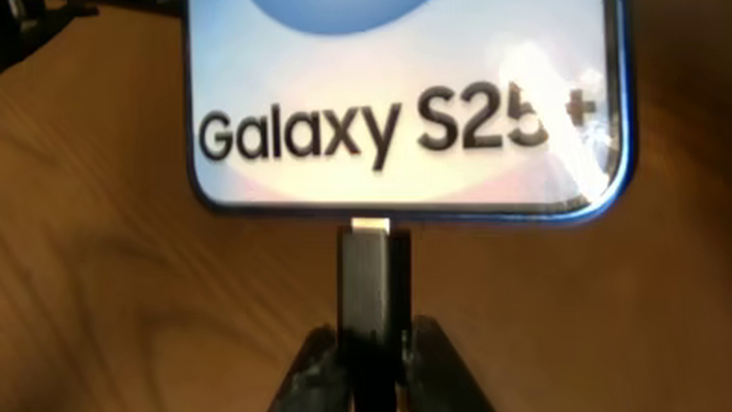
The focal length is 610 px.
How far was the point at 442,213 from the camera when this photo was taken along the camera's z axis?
0.285 feet

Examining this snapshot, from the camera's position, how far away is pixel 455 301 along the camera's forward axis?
1.002ft

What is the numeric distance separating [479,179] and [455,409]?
0.031m

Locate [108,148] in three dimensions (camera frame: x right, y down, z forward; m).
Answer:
(-0.187, -0.042, 0.433)

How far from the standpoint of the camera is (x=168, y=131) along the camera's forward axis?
0.419 meters

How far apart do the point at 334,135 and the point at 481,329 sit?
0.730 feet

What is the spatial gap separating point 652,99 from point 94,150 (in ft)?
1.217

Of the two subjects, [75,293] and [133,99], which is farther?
[133,99]

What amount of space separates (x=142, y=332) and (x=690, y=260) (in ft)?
0.978

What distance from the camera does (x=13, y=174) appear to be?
46.1 centimetres

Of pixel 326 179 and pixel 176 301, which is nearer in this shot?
pixel 326 179

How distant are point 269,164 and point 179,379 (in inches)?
11.08

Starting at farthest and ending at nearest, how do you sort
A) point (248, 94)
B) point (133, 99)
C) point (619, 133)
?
point (133, 99), point (248, 94), point (619, 133)

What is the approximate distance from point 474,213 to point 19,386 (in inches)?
15.59

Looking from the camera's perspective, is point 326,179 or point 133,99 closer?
point 326,179

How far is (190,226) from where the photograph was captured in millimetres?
381

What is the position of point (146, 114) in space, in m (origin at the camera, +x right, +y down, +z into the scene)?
(-0.160, -0.067, 0.433)

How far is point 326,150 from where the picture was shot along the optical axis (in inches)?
3.71

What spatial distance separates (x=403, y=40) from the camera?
0.287 feet

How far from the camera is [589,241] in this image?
0.293 metres

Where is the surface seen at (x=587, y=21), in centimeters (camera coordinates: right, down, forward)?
(2.9, -2.4, 7.6)

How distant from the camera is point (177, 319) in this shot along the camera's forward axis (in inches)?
14.17

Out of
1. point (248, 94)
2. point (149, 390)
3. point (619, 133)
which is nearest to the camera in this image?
point (619, 133)
